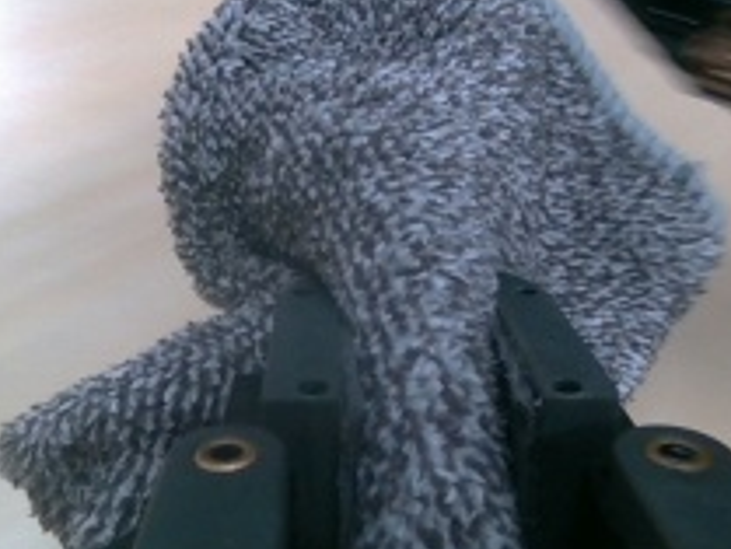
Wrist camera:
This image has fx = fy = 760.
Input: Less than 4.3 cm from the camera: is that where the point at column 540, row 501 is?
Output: No
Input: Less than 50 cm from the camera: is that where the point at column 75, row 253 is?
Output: Yes
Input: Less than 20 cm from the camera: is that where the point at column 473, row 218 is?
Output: Yes
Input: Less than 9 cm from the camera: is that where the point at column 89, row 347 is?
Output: No
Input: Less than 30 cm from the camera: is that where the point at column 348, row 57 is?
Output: Yes
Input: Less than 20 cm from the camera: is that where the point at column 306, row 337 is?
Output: Yes
